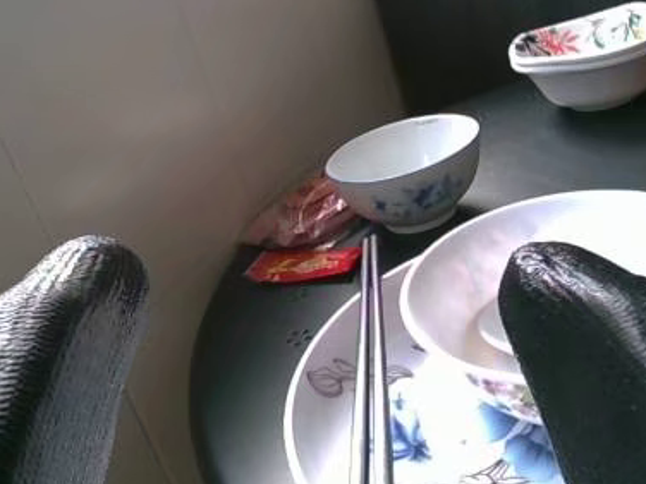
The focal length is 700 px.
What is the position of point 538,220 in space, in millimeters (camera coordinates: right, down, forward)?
(107, -11, 361)

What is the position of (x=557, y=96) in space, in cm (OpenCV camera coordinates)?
(19.5, -12.2, 59.6)

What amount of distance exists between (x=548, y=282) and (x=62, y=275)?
0.061 metres

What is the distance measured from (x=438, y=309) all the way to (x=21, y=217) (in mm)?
247

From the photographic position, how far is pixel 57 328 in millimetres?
73

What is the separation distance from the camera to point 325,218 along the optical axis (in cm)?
54.3

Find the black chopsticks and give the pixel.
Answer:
[371,417]

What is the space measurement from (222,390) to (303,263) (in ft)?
0.426

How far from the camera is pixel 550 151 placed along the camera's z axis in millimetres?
556

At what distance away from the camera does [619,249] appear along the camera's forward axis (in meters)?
0.341

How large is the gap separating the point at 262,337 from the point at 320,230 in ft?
0.377

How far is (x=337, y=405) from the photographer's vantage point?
33.6 cm

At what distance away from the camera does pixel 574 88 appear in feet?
1.896

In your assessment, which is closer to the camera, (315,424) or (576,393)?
(576,393)

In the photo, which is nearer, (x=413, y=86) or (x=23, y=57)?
(x=23, y=57)

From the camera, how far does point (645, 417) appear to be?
0.072m

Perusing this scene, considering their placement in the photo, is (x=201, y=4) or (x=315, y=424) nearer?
(x=315, y=424)

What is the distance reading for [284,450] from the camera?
1.150ft
